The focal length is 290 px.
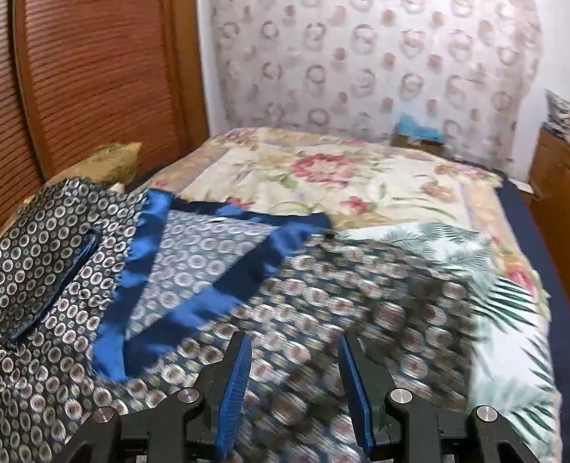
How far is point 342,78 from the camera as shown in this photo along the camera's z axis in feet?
5.826

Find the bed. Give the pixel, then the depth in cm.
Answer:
(344, 180), 103.8 cm

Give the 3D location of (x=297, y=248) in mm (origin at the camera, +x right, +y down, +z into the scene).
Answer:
(11, 15, 263)

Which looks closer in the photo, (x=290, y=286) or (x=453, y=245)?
(x=290, y=286)

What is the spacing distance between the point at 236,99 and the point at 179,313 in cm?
219.9

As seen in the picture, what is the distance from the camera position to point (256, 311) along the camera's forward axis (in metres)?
0.227

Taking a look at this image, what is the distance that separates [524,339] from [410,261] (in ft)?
0.450

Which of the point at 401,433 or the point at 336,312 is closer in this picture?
the point at 401,433

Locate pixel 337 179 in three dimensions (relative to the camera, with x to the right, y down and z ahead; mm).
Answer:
(187, -189, 1047)

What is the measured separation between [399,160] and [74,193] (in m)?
1.191

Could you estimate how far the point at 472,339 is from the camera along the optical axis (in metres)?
0.191

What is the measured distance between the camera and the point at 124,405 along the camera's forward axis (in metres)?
0.160

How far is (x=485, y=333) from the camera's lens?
0.201 meters

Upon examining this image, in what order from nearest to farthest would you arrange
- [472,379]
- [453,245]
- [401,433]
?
[401,433] → [472,379] → [453,245]

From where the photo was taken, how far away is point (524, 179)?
158.4 cm

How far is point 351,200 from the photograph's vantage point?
3.027 ft

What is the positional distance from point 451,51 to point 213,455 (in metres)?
2.094

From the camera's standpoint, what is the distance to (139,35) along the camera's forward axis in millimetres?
892
